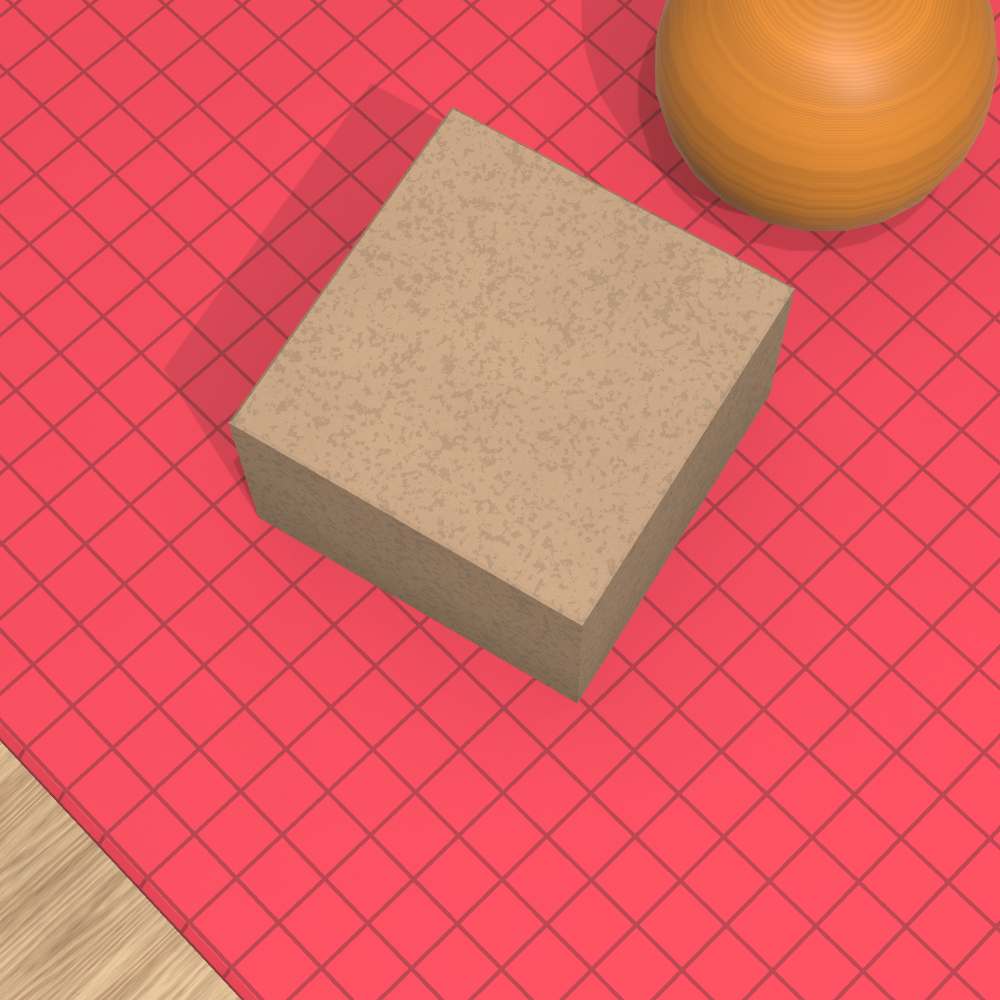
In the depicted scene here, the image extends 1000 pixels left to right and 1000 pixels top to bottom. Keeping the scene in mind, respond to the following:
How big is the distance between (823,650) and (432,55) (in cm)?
18.8

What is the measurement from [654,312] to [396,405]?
0.200 ft

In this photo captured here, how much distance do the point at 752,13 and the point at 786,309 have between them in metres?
0.069

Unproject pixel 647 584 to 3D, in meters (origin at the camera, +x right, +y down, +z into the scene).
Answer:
(0.035, 0.020, 0.543)

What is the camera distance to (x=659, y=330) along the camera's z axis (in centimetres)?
50.8

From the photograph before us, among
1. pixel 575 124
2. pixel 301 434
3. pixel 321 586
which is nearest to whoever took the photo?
pixel 301 434

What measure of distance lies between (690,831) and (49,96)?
25.3 cm

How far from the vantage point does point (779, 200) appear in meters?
0.542

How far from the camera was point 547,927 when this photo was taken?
521 millimetres

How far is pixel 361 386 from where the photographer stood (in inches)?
19.84

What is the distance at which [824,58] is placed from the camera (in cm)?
51.9

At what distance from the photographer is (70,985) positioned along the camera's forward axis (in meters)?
1.448

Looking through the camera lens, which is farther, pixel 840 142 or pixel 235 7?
pixel 235 7

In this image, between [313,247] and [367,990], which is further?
[313,247]

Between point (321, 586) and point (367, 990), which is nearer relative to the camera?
point (367, 990)

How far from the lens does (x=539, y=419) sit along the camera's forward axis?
501 mm

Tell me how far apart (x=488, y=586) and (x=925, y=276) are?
15.5 centimetres

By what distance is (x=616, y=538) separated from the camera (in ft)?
1.609

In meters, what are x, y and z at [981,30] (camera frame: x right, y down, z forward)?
(0.111, -0.109, 0.534)

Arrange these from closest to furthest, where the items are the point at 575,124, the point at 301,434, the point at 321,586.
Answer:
the point at 301,434 < the point at 321,586 < the point at 575,124

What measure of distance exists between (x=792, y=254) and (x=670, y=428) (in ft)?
0.331

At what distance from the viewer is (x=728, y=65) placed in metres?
0.527

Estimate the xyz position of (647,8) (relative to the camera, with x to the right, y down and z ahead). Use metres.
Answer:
(0.039, -0.130, 0.608)
